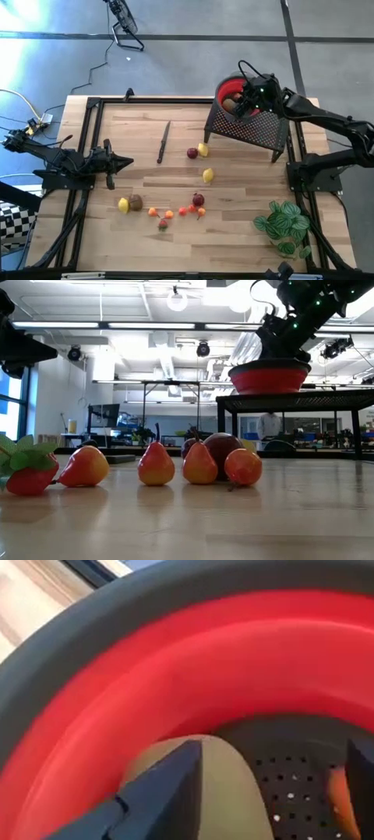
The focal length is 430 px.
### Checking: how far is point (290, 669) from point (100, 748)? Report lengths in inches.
About 3.1 inches, straight-line.

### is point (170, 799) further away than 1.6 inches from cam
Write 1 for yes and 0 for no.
1

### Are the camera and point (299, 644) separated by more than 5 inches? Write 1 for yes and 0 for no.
1

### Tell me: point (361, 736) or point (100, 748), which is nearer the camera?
Point (100, 748), I think.

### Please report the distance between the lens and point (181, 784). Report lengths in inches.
Somewhere near 3.2 inches.

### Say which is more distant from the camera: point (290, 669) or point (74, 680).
Point (290, 669), it's more distant.

